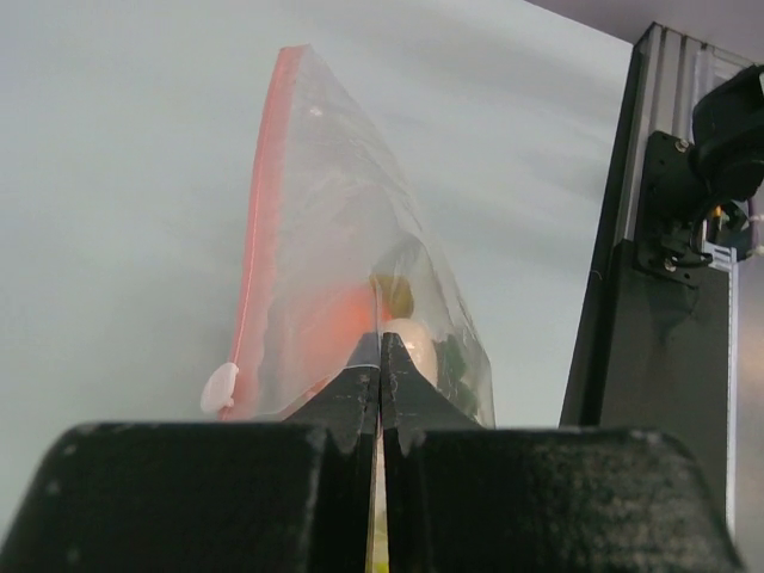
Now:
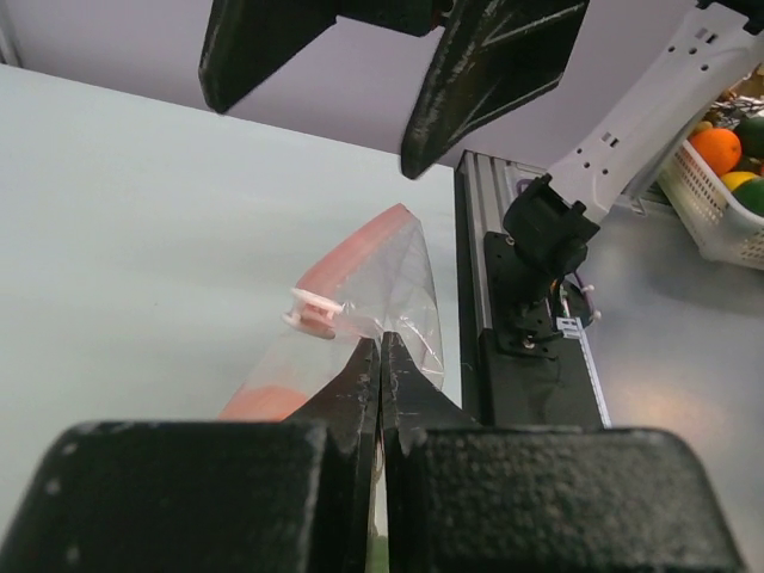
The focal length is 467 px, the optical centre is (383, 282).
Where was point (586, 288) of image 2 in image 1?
[756, 217]
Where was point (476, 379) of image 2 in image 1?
[602, 289]
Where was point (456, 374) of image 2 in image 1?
[583, 280]
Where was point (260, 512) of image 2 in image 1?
on the gripper
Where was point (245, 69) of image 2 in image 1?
moved
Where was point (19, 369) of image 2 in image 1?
[185, 195]
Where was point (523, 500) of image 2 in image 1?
on the gripper
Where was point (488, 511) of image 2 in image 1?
on the gripper
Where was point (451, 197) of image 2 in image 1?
[622, 82]
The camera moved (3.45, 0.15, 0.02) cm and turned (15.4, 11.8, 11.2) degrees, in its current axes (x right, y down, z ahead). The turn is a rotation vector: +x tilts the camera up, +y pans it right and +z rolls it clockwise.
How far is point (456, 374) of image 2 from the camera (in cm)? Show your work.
Match in image 1: (583, 280)
Lens distortion: small
With the camera's turn undone = (583, 280) rotated by (-15.4, -11.8, -11.2) degrees = (489, 375)
Parallax in x = 489 - 456 = 33 px
Pixels from centre = 489 - 383 = 106 px
Depth = (focal length · move right - pixels from centre · move ahead) / parallax = (467 · 3.45 - 106 · 0.02) / 33 = (1611.15 - 2.12) / 33 = 1609.03 / 33 = 48.8 cm
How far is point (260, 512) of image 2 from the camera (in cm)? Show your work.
Match in image 1: it moves with the camera, so can't triangulate
Depth ≈ 3.0 cm
